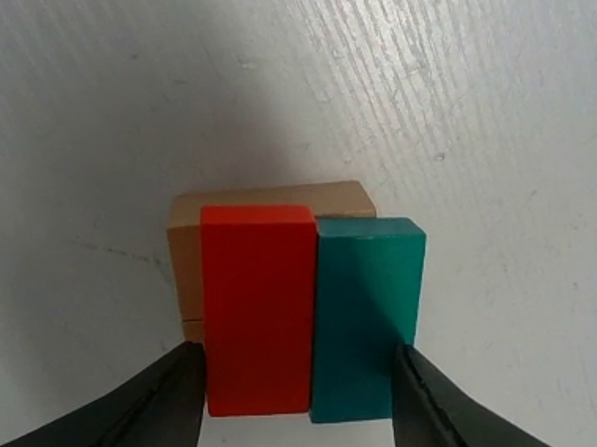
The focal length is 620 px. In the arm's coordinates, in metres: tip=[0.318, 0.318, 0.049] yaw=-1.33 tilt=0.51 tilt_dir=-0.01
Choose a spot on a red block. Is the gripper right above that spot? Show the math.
Red block: at (257, 310)
Spot straight below the gripper: (297, 356)
Offset right in the image ≈ -0.009 m
Offset up in the image ≈ 0.014 m
Image right, in the arm's axes = (cos(yaw), sin(yaw)) = (cos(-1.33), sin(-1.33)) = (0.238, -0.971)
Image up, in the arm's axes = (-sin(yaw), cos(yaw)) = (0.971, 0.238)
Move = offset right × image right + offset up × image up = -0.009 × (0.238, -0.971) + 0.014 × (0.971, 0.238) = (0.011, 0.012) m
Goal = tip + move = (0.318, 0.318) + (0.011, 0.012) = (0.329, 0.330) m
Distance to move = √(0.011² + 0.012²) = 0.016 m
Lined up (within 0.02 m)? 0.016 < 0.02, so yes
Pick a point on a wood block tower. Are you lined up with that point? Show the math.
Wood block tower: at (292, 302)
Spot straight below the gripper: (297, 356)
Offset right in the image ≈ -0.002 m
Offset up in the image ≈ 0.015 m
Image right, in the arm's axes = (cos(yaw), sin(yaw)) = (cos(-1.33), sin(-1.33)) = (0.238, -0.971)
Image up, in the arm's axes = (-sin(yaw), cos(yaw)) = (0.971, 0.238)
Move = offset right × image right + offset up × image up = -0.002 × (0.238, -0.971) + 0.015 × (0.971, 0.238) = (0.014, 0.006) m
Goal = tip + move = (0.318, 0.318) + (0.014, 0.006) = (0.332, 0.324) m
Distance to move = √(0.014² + 0.006²) = 0.015 m
Lined up (within 0.02 m)? 0.015 < 0.02, so yes
